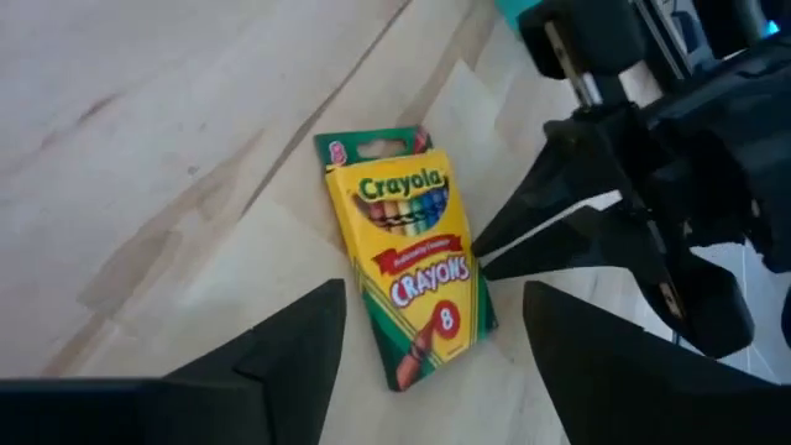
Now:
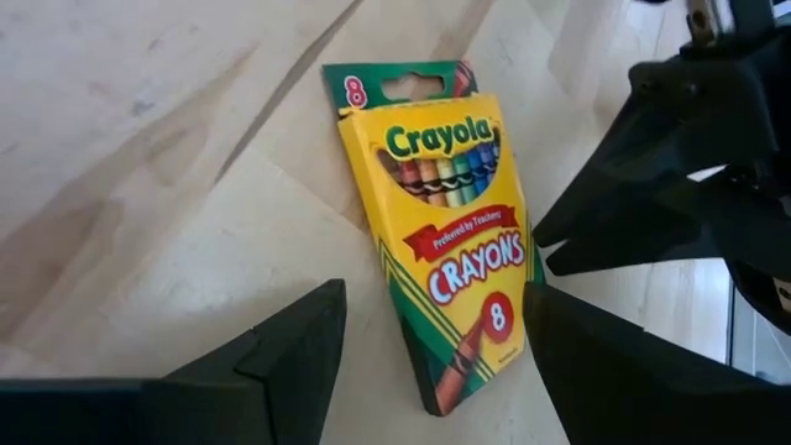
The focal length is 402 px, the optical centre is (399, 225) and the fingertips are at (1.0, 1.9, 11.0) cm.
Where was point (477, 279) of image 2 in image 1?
[429, 290]
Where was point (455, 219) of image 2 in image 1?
[411, 244]
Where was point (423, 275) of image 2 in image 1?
[386, 285]
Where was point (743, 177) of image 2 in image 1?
[625, 207]
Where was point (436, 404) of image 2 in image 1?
[397, 383]
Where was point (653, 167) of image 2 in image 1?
[550, 196]
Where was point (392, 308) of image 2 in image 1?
[364, 309]
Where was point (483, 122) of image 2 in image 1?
[435, 172]
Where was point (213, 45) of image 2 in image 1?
[238, 126]
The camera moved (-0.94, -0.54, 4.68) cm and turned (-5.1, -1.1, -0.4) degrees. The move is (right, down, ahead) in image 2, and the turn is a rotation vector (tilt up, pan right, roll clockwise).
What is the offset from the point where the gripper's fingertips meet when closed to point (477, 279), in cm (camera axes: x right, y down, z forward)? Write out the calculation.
Match in image 1: (429, 290)
Lens distortion: small
With the camera's turn undone = (429, 290) rotated by (5.1, 1.1, 0.4) degrees = (436, 254)
Disparity in x = 436 - 477 = -41 px
Pixels from centre = 436 - 399 = 37 px
Depth = (focal length * move right - pixels from centre * move ahead) / disparity = (402 * (-0.94) - 37 * 4.68) / (-41) = (-377.88 - 173.16) / (-41) = -551.04 / (-41) = 13.4 cm
Right of the camera = (x - centre x) * depth / focal length = (477 - 399) * 13.4 / 402 = 2.6 cm
Down from the camera = (y - centre y) * depth / focal length = (279 - 225) * 13.4 / 402 = 1.8 cm
Offset = (right, down, depth) - fingertips = (2.6, 1.8, 13.4) - (1.0, 1.9, 11.0) = (1.6, -0.1, 2.4) cm
Between the fingers? no
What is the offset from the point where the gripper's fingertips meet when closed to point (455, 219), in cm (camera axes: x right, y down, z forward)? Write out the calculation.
Match in image 1: (411, 244)
Lens distortion: small
With the camera's turn undone = (411, 244) rotated by (5.1, 1.1, 0.4) degrees = (419, 208)
Disparity in x = 419 - 455 = -36 px
Pixels from centre = 419 - 399 = 20 px
Depth = (focal length * move right - pixels from centre * move ahead) / disparity = (402 * (-0.94) - 20 * 4.68) / (-36) = (-377.88 - 93.6) / (-36) = -471.48 / (-36) = 13.1 cm
Right of the camera = (x - centre x) * depth / focal length = (455 - 399) * 13.1 / 402 = 1.8 cm
Down from the camera = (y - centre y) * depth / focal length = (219 - 225) * 13.1 / 402 = -0.2 cm
Offset = (right, down, depth) - fingertips = (1.8, -0.2, 13.1) - (1.0, 1.9, 11.0) = (0.8, -2.1, 2.1) cm
Between the fingers? no
